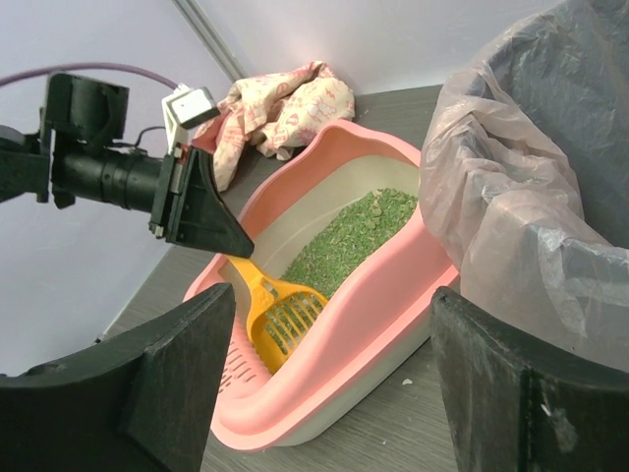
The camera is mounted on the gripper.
[request] 10 inches forward along the gripper axis — would that still leave it short of the scoop located at (286, 304)?
A. No
B. Yes
[reply] A.
[request] How far is the litter box located at (277, 408) laterally from where the fingertips are?
A. 2 inches left
B. 2 inches right
[reply] A.
[request] Along the gripper's pointing direction, would the litter box located at (277, 408) lie beyond a 0.8 inches advance?
A. Yes
B. No
[reply] A.
